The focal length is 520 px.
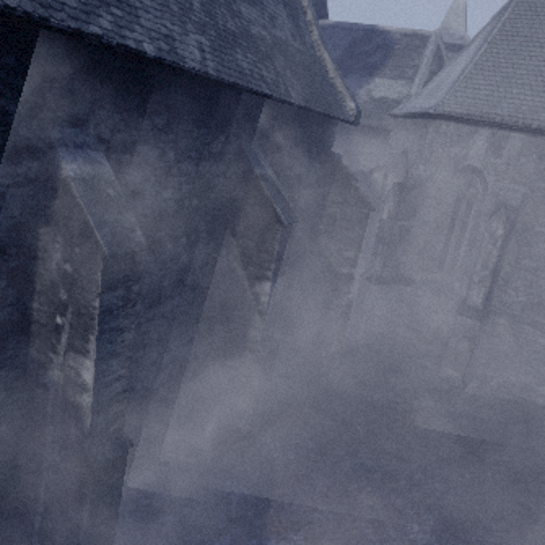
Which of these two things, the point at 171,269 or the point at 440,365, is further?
the point at 440,365

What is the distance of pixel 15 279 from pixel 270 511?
5.97m

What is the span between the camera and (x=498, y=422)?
13.8 metres

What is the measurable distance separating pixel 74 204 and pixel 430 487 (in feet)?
29.2

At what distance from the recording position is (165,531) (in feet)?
27.4

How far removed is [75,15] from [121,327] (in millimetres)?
3333

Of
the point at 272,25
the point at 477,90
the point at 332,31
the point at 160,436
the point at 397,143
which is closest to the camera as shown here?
the point at 160,436

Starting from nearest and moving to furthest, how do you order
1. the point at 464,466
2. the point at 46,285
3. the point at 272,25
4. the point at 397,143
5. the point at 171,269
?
the point at 46,285 → the point at 171,269 → the point at 272,25 → the point at 464,466 → the point at 397,143

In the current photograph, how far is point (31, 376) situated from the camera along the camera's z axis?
20.7 feet

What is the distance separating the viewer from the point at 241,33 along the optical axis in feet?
29.3

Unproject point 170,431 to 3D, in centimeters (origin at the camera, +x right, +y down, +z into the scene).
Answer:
(-194, 302, 1003)

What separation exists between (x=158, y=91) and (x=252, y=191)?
9.37 feet

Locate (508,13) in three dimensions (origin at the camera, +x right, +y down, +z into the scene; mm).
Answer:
(7658, -8407, 16510)

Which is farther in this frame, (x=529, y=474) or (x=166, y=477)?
(x=529, y=474)

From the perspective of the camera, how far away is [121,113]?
6.52m

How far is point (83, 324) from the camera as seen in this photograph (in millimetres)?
5821

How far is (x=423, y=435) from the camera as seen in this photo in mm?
12524

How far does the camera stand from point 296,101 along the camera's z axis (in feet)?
32.2

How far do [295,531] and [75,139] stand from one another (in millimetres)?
7021

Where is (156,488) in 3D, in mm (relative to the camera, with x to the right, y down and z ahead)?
(-2004, 3754, 9208)

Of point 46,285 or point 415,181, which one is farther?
point 415,181

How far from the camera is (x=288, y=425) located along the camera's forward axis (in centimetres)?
1189

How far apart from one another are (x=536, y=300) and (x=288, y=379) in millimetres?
7505
